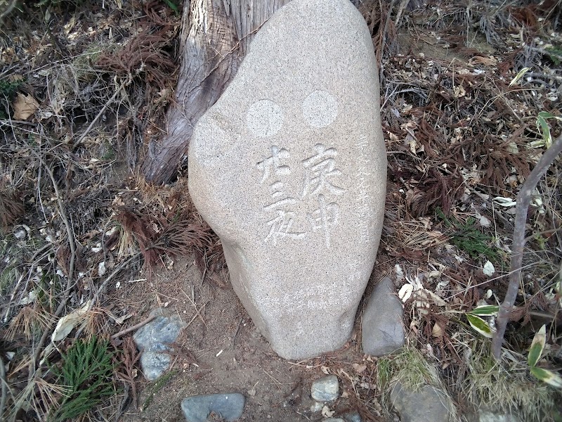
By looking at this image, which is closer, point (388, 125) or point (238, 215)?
point (238, 215)

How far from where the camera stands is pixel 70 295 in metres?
2.39

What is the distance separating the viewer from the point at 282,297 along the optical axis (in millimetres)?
2006

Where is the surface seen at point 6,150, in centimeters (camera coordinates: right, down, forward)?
(-189, -41, 277)

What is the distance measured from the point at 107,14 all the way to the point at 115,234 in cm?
179

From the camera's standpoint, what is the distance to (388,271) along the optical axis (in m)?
2.28

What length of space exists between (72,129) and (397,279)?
2.42 metres

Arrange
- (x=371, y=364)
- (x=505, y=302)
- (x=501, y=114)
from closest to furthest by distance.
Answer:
(x=505, y=302) → (x=371, y=364) → (x=501, y=114)

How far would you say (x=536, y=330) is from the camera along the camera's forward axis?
6.40ft

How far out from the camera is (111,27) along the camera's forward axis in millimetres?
3053

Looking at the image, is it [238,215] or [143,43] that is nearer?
[238,215]

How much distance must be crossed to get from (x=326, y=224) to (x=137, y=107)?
1761 millimetres

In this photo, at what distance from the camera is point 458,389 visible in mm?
1946

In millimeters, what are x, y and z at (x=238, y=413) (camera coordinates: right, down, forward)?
(-212, 1011, 2004)

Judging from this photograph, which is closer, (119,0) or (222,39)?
(222,39)

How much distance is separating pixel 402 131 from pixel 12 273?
2.62 meters

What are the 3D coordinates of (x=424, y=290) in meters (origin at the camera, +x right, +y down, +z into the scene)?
(0.78, 0.43, 2.17)

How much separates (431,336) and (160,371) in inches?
56.8

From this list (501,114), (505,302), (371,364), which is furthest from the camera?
(501,114)

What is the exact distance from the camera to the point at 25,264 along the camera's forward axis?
2.48m

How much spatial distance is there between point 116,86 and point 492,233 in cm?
264

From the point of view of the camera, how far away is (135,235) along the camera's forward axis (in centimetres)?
246

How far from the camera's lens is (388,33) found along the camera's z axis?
2914mm
